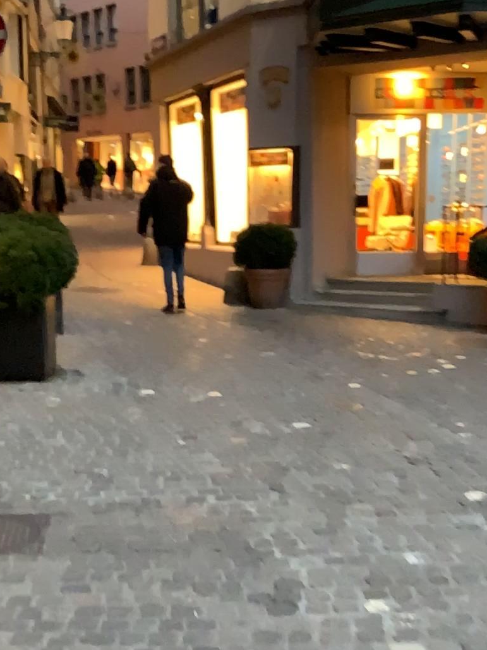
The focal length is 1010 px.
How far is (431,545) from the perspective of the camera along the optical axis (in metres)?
3.82

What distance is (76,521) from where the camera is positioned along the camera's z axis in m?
4.08

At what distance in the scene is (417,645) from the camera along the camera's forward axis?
9.66 feet

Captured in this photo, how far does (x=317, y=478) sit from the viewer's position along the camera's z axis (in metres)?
4.74

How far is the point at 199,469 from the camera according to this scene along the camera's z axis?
488cm

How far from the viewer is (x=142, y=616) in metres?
3.13
